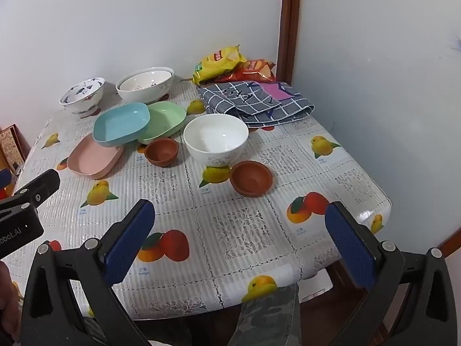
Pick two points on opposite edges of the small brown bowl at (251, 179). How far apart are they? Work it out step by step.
Actual span ≈ 7.2 cm
Edge pixels: (230, 178), (272, 178)
Span in pixels = 272 − 230 = 42 px
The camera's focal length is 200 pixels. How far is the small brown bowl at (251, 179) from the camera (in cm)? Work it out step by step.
Depth = focal length × actual span / span in pixels = 200 × 7.2 / 42 = 34.3 cm
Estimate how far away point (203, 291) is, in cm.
21.5
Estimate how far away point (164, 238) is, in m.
0.272
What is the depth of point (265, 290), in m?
0.227
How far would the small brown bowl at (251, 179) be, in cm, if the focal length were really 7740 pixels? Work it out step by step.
Depth = focal length × actual span / span in pixels = 7740 × 7.2 / 42 = 1326.9 cm
